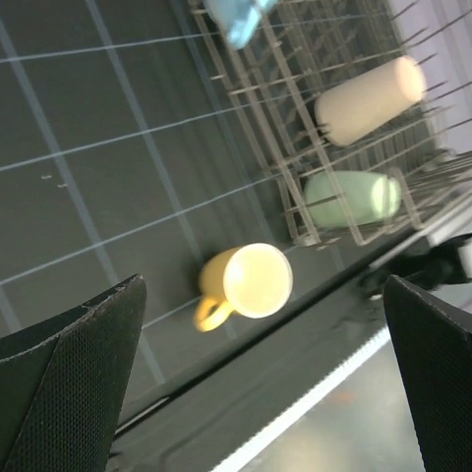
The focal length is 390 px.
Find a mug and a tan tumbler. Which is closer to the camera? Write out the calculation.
Mug: pixel (245, 280), depth ~ 44.4 cm
Tan tumbler: pixel (358, 105), depth ~ 51.5 cm
Compare the depths: 44.4 < 51.5
Closer to the camera: mug
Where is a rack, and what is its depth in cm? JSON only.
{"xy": [310, 44], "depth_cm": 62.8}
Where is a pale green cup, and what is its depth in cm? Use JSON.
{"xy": [372, 204], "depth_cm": 46.0}
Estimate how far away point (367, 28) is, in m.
0.70
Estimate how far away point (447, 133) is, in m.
0.75
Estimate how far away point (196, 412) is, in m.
0.47
